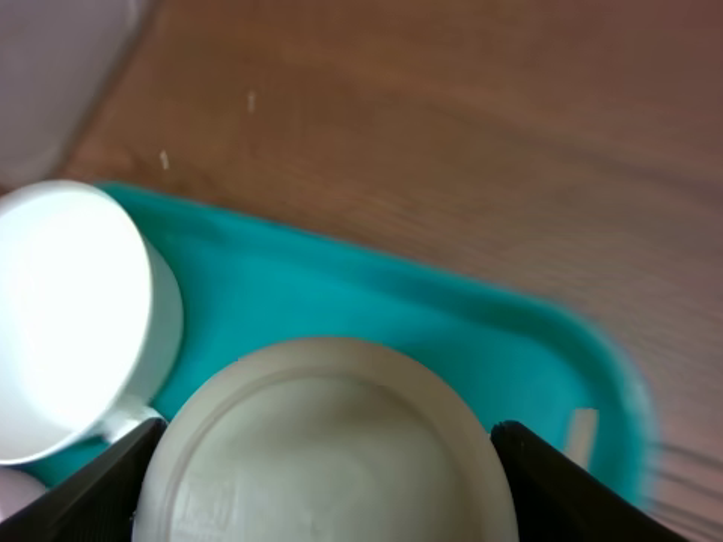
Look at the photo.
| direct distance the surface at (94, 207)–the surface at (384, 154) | 5.5 in. |
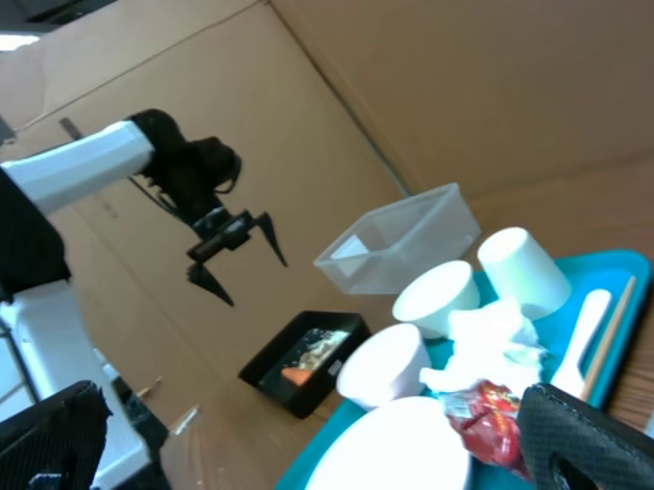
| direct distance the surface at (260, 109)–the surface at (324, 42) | 8.1 in. |
